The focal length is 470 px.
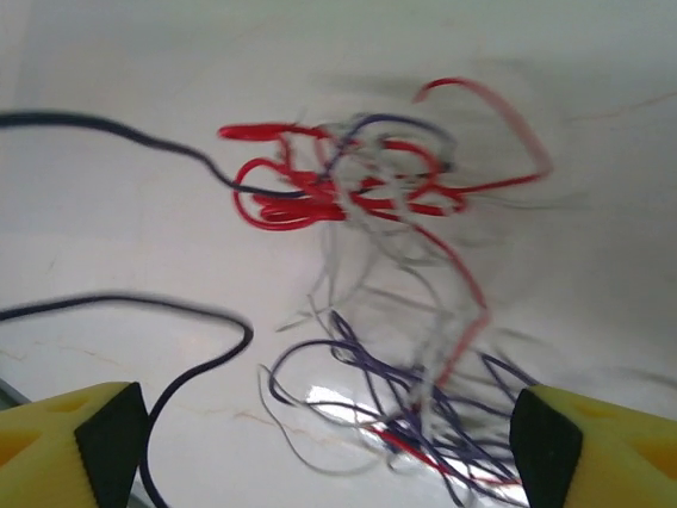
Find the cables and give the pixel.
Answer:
[360,193]

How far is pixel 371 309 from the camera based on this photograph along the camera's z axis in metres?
0.195

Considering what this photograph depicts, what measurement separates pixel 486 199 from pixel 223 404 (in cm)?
15.8

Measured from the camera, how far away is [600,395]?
0.505 feet

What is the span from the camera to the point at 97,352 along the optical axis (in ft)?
0.935

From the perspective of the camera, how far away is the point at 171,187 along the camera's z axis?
25.9 cm

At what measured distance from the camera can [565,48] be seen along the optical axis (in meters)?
0.163

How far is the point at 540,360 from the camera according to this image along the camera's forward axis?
163 millimetres

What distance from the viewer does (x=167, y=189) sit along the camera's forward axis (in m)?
0.260

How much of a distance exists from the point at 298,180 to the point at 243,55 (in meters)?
0.078

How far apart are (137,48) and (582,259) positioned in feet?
0.890

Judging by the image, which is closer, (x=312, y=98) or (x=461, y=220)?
(x=461, y=220)

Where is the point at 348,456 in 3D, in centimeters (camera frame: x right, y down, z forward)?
(0.4, 8.4, 19.7)

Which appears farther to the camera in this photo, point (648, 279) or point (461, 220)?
point (461, 220)

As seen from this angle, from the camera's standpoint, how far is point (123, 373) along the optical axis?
272mm

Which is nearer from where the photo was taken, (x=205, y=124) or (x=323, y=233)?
(x=323, y=233)

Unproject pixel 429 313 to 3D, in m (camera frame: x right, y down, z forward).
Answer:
(0.035, 0.023, 0.183)

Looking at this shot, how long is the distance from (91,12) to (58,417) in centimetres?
32.6
